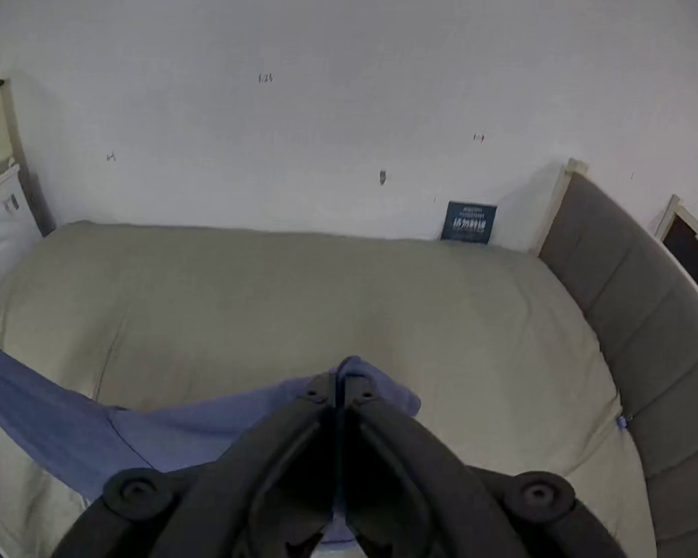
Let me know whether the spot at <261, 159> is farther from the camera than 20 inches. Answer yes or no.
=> Yes
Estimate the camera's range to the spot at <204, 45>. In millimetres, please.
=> 538 millimetres
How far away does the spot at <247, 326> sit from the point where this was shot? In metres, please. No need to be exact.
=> 0.61 metres
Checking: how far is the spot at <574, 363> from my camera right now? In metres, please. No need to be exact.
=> 0.51 metres
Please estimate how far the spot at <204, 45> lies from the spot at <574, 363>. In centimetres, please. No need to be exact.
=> 124 centimetres
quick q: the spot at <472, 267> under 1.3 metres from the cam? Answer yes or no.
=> Yes
